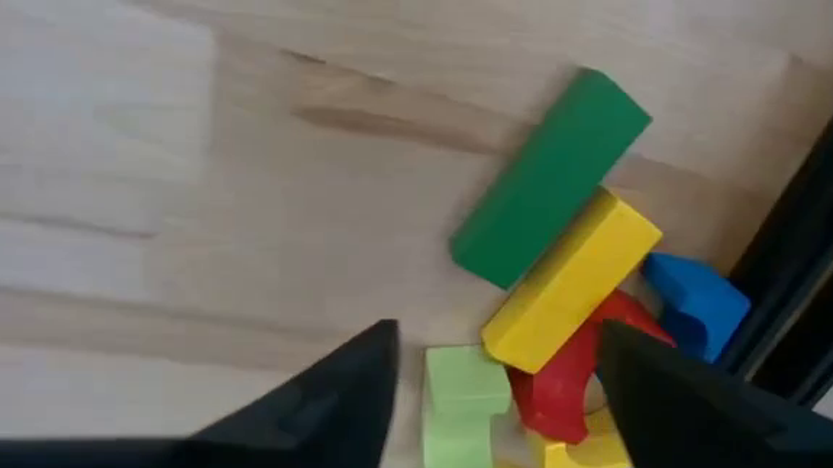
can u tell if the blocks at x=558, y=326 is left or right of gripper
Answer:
right
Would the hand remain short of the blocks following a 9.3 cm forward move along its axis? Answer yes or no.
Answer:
No
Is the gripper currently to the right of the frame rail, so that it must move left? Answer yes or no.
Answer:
No
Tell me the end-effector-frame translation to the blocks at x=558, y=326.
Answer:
2.6 cm right, 3.2 cm down, 6.6 cm forward
